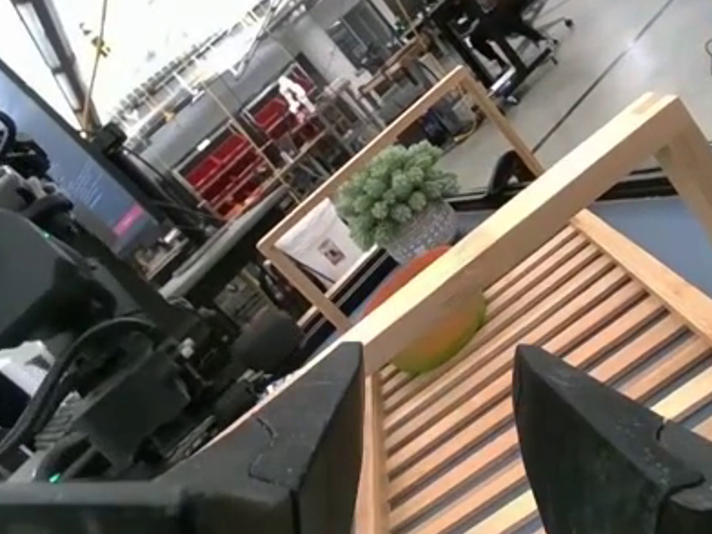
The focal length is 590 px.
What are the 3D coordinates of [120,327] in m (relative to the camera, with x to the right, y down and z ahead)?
(-0.132, 0.034, 0.344)

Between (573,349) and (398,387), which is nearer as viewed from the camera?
(573,349)

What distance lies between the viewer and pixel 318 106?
4684 mm

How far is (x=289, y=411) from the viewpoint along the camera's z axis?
0.080m

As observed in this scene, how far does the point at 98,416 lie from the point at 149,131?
14.922ft

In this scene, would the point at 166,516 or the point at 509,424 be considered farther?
the point at 509,424

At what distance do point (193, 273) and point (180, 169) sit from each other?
348.4 centimetres

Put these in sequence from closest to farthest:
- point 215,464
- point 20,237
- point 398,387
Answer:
point 215,464
point 20,237
point 398,387

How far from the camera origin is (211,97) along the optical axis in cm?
454.9

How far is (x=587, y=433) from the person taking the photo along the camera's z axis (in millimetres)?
71

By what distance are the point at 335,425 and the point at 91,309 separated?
0.310 m

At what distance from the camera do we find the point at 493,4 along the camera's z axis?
4529 mm

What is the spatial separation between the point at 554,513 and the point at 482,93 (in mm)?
503

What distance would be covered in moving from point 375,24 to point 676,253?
464.8 cm

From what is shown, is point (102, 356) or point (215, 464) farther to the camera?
point (102, 356)

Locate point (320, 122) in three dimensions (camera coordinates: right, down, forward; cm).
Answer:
(-27.0, -112.8, 470.6)

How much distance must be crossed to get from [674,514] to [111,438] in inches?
13.29

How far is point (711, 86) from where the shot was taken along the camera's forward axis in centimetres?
272.5

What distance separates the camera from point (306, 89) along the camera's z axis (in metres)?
4.647

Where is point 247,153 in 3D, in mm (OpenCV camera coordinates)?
(-823, -871, 4653)

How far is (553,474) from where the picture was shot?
0.084 m

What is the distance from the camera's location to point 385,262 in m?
0.823

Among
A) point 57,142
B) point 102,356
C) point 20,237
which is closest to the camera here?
point 20,237
